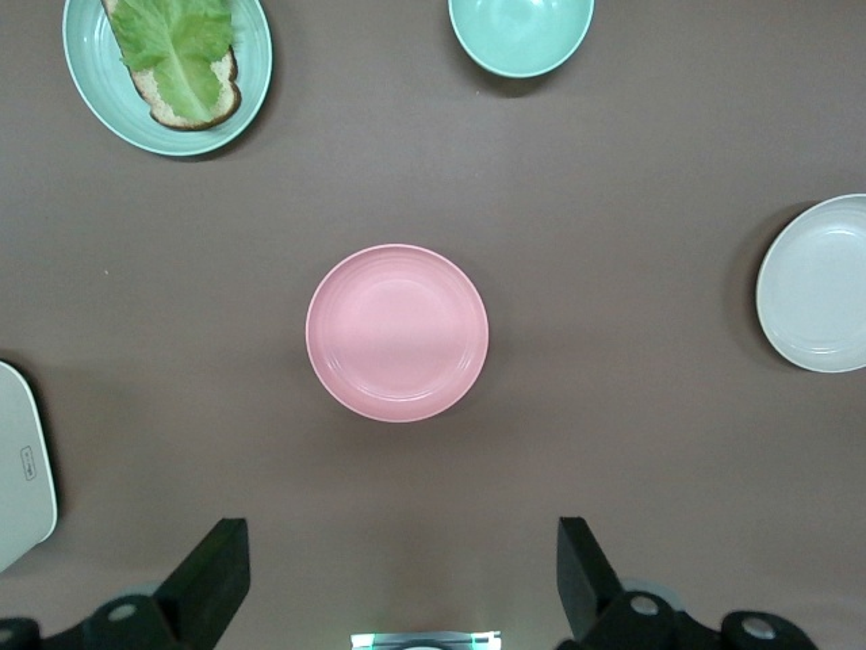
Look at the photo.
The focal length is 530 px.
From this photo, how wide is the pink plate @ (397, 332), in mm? About 197 millimeters.
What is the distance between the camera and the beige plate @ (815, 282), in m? About 0.579 meters.
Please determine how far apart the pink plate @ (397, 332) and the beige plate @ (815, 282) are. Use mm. About 470 millimeters.
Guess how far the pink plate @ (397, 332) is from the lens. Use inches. About 23.4 inches.
